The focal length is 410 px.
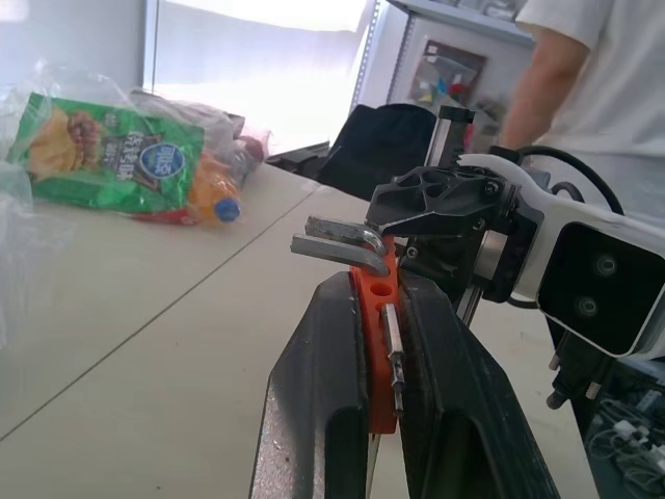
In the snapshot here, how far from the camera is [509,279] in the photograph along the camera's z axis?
165 millimetres

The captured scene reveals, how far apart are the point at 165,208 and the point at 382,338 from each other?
46.6 centimetres

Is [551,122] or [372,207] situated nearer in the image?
[372,207]

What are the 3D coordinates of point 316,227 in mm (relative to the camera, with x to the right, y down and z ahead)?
(-4, -5, 91)

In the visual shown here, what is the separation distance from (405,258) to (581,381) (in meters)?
0.093

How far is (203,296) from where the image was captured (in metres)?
0.392

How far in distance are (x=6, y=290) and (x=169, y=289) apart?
0.131 metres

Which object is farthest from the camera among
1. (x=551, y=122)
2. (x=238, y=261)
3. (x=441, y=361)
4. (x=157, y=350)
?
(x=551, y=122)

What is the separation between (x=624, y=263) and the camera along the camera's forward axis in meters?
0.144

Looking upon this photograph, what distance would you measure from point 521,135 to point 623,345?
2.554 feet

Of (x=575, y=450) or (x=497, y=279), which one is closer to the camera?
(x=497, y=279)

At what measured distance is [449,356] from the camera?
6.3cm

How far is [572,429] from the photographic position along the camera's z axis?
0.376 meters

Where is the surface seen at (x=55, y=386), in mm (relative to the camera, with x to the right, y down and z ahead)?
(-186, 91, 269)

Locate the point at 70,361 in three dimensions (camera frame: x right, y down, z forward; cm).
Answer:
(-18.8, 8.0, 28.9)

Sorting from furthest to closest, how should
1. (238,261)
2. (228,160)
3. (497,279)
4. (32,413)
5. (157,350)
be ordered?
(228,160), (238,261), (157,350), (32,413), (497,279)

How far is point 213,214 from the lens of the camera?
19.69 inches

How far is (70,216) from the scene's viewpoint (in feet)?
1.471

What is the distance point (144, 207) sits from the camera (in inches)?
18.84

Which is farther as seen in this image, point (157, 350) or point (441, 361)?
point (157, 350)

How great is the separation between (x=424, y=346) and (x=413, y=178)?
87 millimetres

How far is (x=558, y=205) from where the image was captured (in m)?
0.165

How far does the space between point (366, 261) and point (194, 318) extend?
0.312 metres
